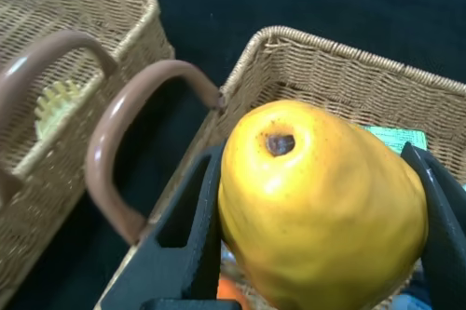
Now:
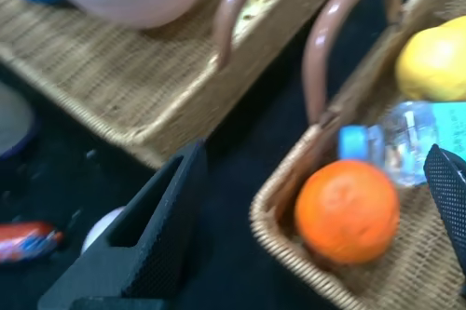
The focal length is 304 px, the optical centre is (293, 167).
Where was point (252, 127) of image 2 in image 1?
[90, 240]
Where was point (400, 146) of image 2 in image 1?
hidden
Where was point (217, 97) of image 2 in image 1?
[27, 222]
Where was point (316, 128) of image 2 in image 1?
[136, 248]
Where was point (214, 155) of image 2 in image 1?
[42, 289]
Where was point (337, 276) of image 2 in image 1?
out of view
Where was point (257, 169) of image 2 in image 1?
[101, 292]
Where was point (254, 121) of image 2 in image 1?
[93, 232]
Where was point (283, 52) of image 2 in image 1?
[122, 144]
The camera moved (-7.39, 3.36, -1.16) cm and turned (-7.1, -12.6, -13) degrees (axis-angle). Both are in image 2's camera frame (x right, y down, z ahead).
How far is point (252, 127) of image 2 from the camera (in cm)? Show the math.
In image 1: (90, 240)
Lens distortion: small
Corrected for the turn = (90, 240) rotated by (7.1, 12.6, 13) degrees = (171, 161)
Disparity in x = 171 - 252 = -81 px
Pixels from centre = 171 - 293 = -122 px
Depth = (focal length * move right - pixels from centre * move ahead) / disparity = (304 * (-7.39) - (-122) * (-1.16)) / (-81) = (-2246.56 - 141.52) / (-81) = -2388.08 / (-81) = 29.5 cm
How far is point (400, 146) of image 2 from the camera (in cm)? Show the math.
In image 1: hidden, so can't triangulate
Depth: about 22.0 cm
